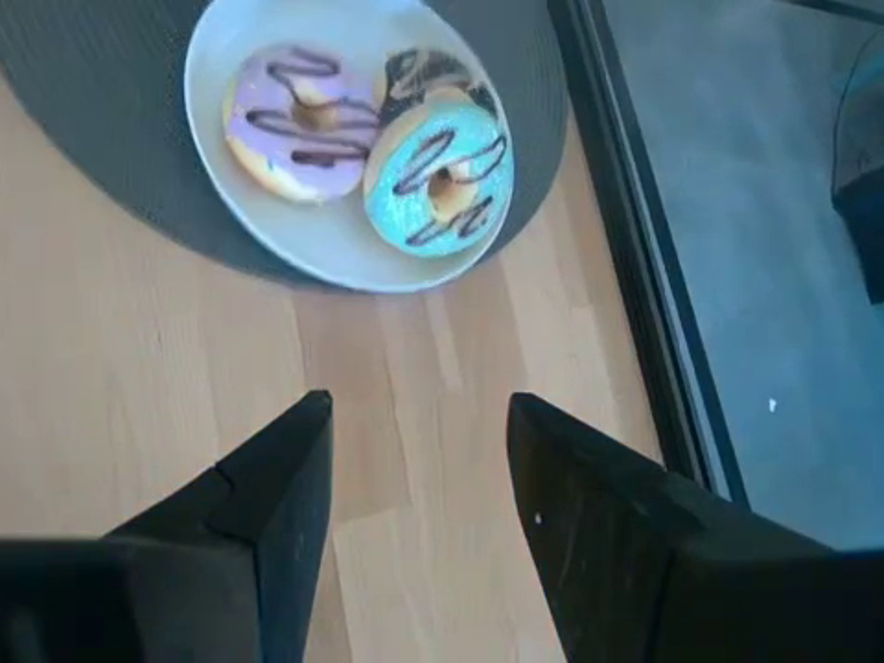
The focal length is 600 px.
If the mini donut at (299, 104) were picked up and set down at the teal donut at (453, 150), which way would it have moved across the image: left or right?
Answer: right
camera frame: the location of the teal donut at (453, 150) relative to the white plate at (319, 236), as left/right, up/down, forward/back distances? Roughly is fine.
Answer: right: 7 cm / up: 4 cm / back: 1 cm
For the gripper to move toward the mini donut at (299, 104), is the correct image-space direction up or down?
Answer: up
